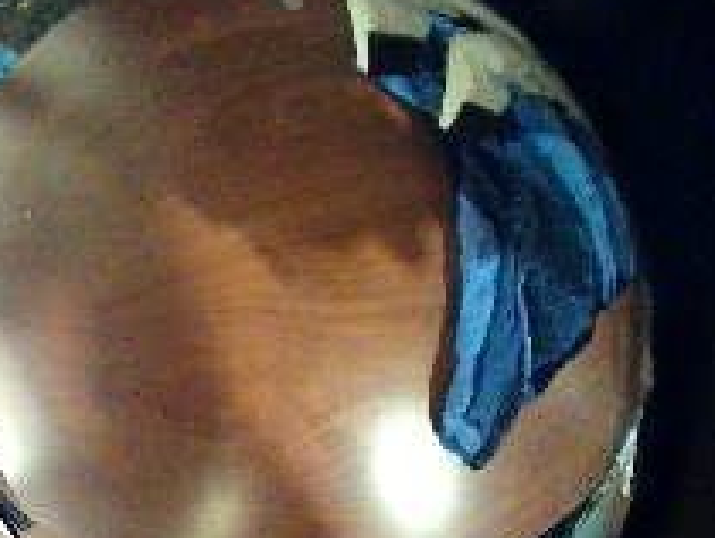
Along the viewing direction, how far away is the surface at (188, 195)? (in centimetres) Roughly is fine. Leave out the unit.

11

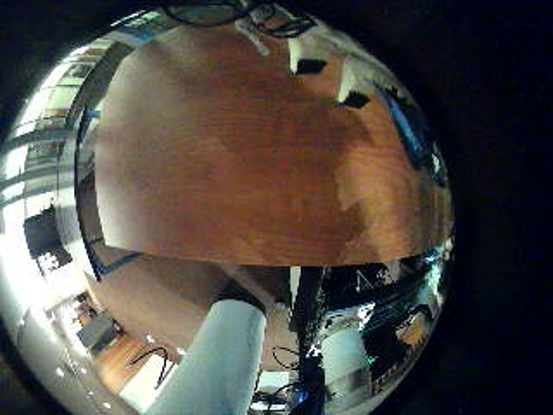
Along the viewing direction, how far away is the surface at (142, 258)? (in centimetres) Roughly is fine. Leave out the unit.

130

